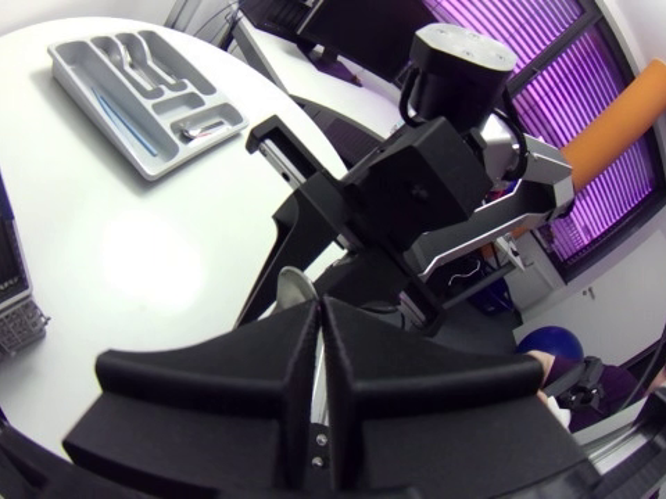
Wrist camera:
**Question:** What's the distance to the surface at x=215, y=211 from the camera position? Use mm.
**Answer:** 454 mm.

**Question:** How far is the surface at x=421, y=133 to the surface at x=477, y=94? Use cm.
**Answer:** 6 cm.

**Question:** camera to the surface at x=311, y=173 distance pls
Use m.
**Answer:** 0.17 m.

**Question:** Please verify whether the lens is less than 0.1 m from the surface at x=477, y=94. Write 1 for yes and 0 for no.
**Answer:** 0

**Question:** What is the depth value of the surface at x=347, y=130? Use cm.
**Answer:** 144 cm.

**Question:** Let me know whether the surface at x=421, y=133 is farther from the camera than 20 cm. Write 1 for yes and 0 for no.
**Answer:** 0

